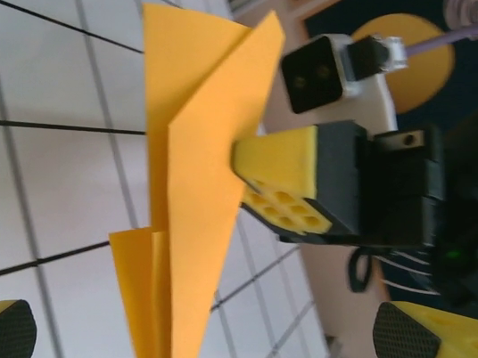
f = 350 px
How far is it from the fingertips to the paper plane near (x=192, y=214)?
1) 249 millimeters
2) 60 millimeters
3) 29 millimeters
4) 122 millimeters
2) 60 millimeters
